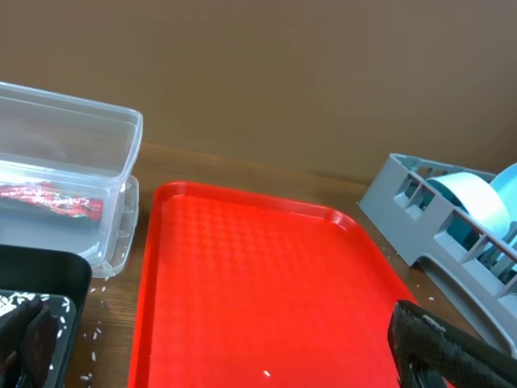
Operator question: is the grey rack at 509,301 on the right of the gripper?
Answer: yes
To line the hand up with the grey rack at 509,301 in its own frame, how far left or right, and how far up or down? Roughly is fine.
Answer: right: 0.29 meters, down: 0.18 meters
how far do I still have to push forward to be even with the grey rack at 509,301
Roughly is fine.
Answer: 0.20 meters
